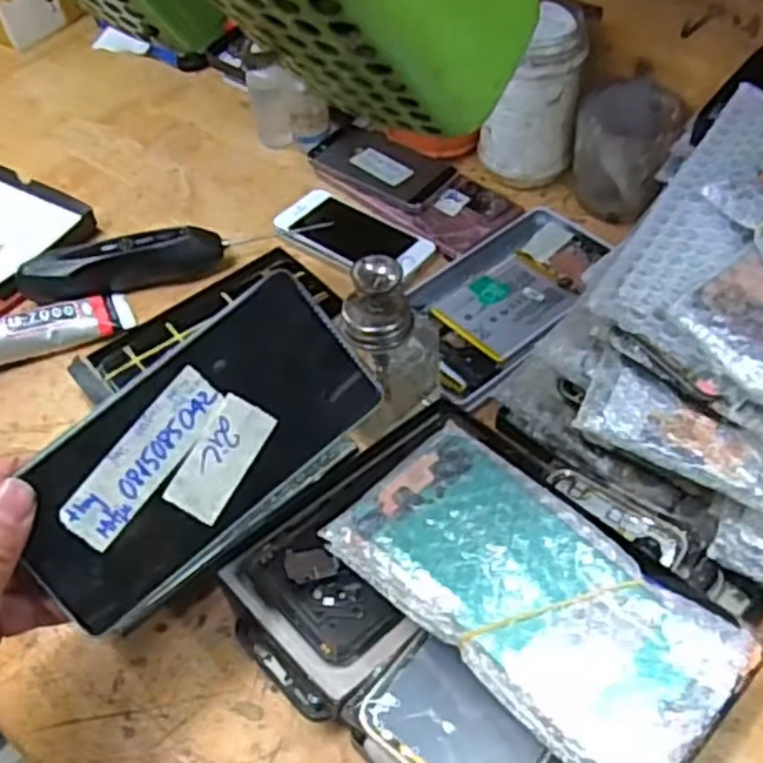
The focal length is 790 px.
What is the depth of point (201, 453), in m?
0.328
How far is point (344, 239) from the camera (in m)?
0.607
